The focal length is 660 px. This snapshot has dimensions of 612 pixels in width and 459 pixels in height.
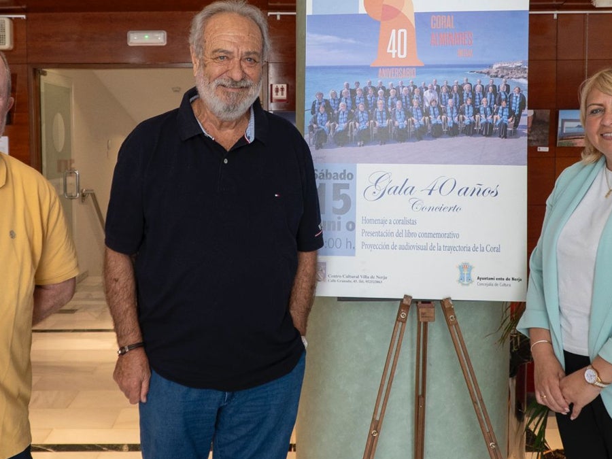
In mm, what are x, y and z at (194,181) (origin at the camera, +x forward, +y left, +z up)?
(1782, 302, 131)

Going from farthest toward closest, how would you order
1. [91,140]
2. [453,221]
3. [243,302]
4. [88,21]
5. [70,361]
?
[91,140] > [88,21] > [70,361] > [453,221] > [243,302]

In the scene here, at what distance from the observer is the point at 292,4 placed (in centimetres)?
568

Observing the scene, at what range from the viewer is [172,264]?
177cm

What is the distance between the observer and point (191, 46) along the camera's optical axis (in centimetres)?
195

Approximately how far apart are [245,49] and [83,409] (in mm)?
2935

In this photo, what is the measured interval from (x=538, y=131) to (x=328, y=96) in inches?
180

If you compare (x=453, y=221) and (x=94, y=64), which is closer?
(x=453, y=221)

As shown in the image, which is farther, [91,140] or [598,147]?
[91,140]

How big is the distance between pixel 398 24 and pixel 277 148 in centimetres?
59

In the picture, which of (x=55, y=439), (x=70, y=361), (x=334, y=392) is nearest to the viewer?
(x=334, y=392)

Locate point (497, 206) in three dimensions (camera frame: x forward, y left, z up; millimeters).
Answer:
(2106, -613, 74)

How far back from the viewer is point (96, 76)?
28.2 ft

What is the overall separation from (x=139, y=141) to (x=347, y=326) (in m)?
1.08

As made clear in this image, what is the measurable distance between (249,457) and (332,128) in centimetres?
105

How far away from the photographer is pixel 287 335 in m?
1.90

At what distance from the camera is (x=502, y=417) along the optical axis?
98.7 inches

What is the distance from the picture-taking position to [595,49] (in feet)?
20.0

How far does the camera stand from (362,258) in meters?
2.17

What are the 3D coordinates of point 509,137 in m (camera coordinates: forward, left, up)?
(2.07, -0.64, 0.29)

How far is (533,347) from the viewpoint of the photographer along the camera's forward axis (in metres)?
1.93

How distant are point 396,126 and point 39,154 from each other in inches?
203

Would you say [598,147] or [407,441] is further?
[407,441]
